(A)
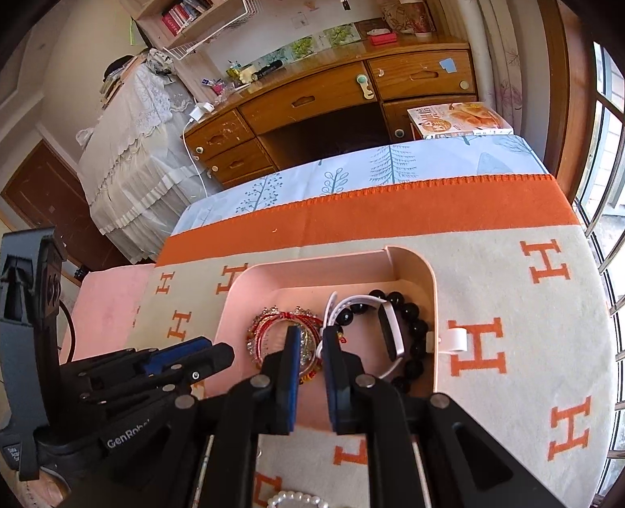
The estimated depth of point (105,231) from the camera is 1642 mm.
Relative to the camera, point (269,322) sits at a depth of 215 mm.
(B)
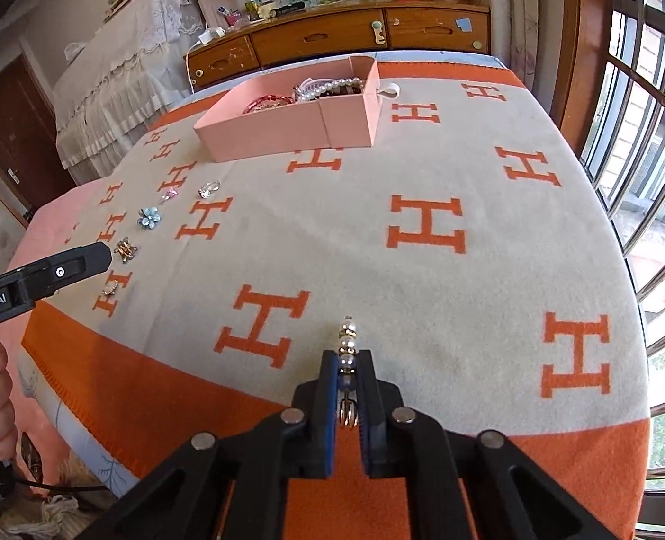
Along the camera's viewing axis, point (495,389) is 108 mm out.
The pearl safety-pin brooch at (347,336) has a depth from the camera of 128 mm.
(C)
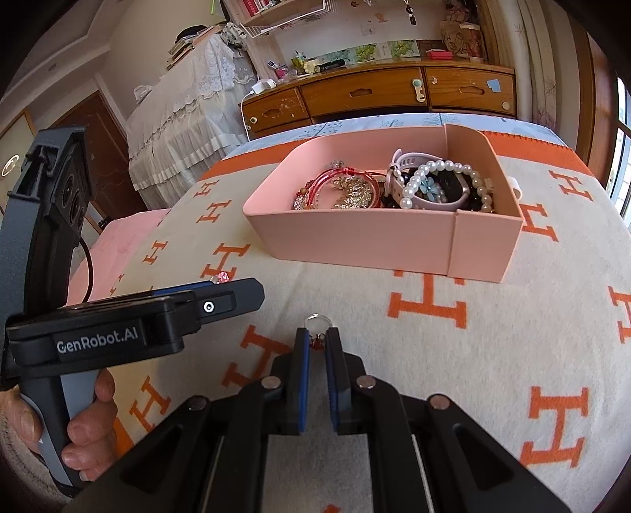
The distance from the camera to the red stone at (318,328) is 133 mm.
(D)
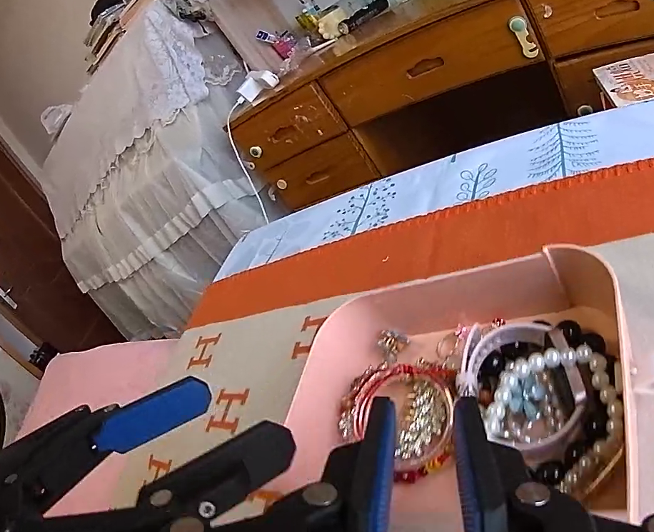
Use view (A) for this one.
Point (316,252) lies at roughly 263 mm from the camera.
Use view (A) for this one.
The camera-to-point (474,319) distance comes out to 156 mm.
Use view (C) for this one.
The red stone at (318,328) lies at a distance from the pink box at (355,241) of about 54 mm.
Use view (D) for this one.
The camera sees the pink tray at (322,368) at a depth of 261 mm.
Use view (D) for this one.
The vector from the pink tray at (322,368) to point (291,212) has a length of 1109 mm.
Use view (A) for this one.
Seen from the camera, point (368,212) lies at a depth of 264 mm.
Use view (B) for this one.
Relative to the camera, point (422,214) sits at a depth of 173 mm.
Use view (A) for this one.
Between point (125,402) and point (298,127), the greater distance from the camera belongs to point (298,127).
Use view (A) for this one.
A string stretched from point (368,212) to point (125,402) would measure 268 mm.
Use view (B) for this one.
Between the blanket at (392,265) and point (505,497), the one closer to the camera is point (505,497).
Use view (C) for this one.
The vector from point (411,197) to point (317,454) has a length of 152 mm.
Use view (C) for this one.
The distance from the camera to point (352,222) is 127 mm.
